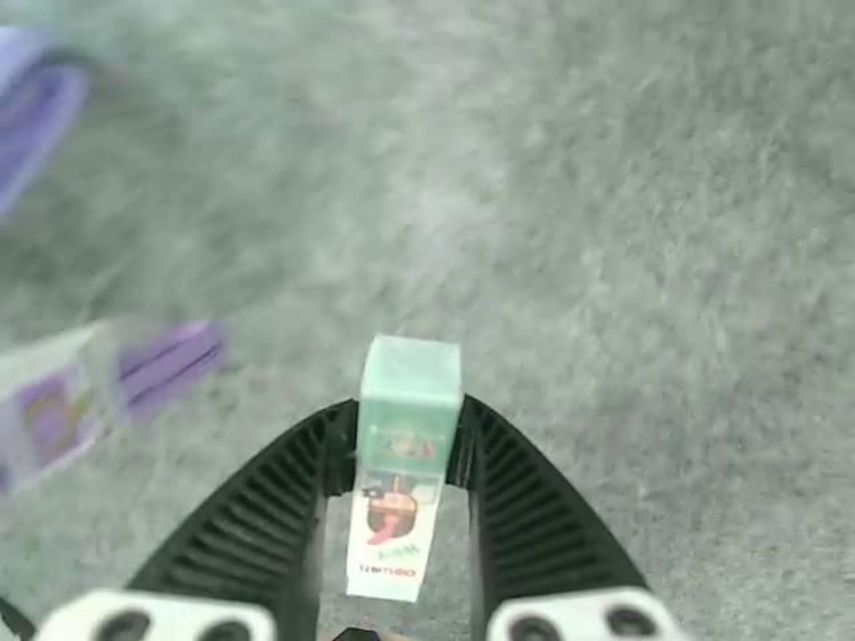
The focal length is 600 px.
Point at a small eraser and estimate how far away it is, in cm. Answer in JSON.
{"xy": [410, 399], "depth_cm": 11.7}
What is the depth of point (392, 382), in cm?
11.9
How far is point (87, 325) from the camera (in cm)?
23.5
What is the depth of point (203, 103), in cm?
20.3
